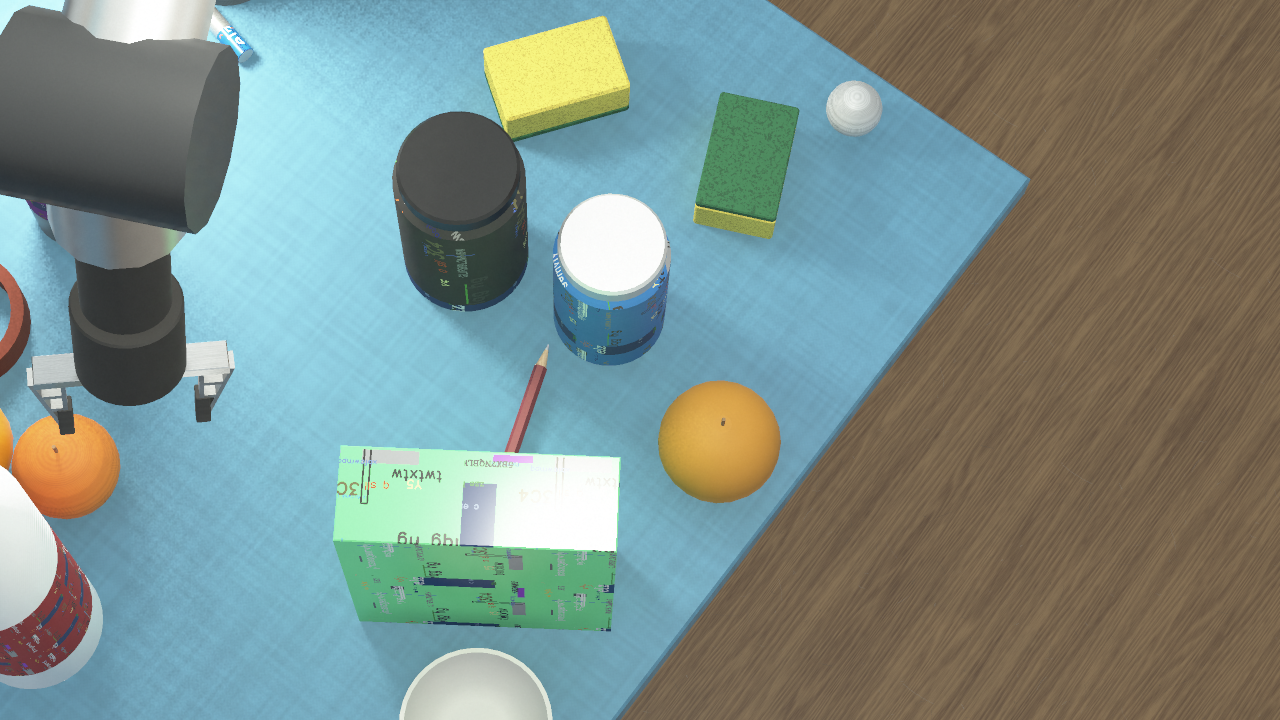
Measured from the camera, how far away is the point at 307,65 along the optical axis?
1.760 metres

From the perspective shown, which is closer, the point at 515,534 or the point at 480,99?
the point at 515,534

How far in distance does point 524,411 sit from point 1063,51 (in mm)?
1238

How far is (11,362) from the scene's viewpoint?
167.1 centimetres

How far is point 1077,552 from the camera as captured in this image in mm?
2519

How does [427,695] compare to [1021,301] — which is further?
[1021,301]

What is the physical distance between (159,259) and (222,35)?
58.4 centimetres

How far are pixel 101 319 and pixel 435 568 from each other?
333 mm

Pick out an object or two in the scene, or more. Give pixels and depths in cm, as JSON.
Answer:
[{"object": "box", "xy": [478, 537], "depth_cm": 143.8}, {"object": "jar", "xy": [462, 210], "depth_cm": 155.9}]

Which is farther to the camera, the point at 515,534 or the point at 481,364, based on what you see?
the point at 481,364

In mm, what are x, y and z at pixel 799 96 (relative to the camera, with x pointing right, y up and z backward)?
(115, 190, -1763)

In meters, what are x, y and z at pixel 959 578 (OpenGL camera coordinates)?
(0.327, -0.223, -2.506)

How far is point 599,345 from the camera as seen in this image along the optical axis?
1647 mm

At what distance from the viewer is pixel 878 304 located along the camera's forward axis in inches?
67.36

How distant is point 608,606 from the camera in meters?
1.562

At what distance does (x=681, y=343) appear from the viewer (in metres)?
1.697

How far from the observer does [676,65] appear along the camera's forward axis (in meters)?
1.769

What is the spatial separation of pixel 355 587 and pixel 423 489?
12.3 cm
